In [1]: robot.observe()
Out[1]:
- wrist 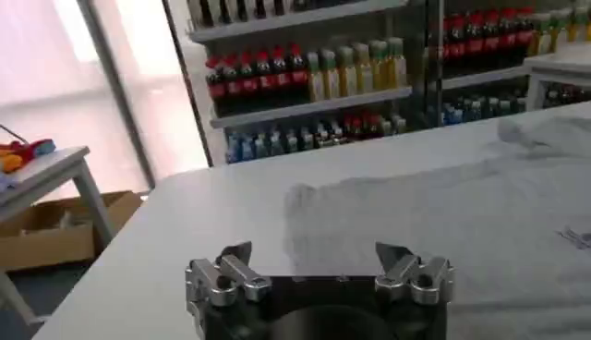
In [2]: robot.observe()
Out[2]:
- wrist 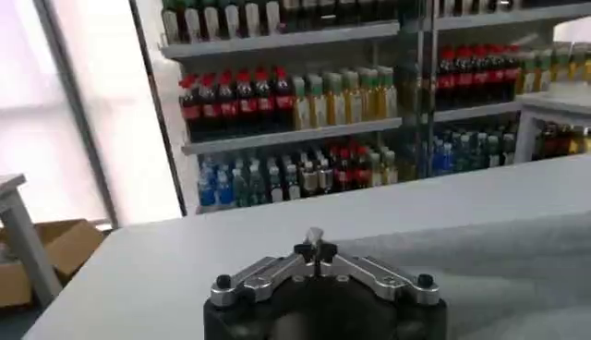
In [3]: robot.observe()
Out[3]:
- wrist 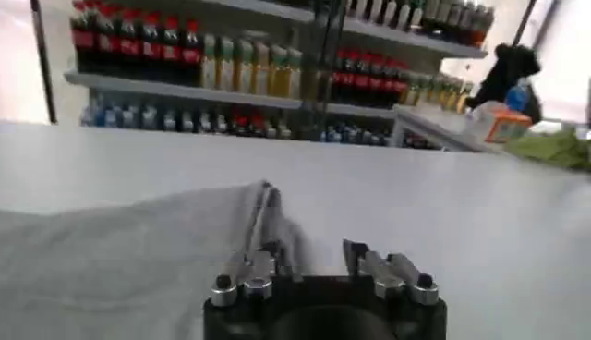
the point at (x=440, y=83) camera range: 61.7 inches
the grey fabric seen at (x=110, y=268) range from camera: 9.1 inches
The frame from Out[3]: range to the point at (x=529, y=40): 92.8 inches
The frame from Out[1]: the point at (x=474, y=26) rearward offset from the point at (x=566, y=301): 41.2 inches
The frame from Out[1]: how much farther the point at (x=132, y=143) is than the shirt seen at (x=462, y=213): 64.4 inches
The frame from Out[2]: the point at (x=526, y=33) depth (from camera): 61.8 inches
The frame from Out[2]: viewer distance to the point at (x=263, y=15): 44.3 inches
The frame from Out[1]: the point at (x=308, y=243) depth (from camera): 13.2 inches
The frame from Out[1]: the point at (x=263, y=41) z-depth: 59.4 inches
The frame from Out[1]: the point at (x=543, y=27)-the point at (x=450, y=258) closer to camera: the point at (x=450, y=258)
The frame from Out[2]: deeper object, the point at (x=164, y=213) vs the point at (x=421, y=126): the point at (x=164, y=213)
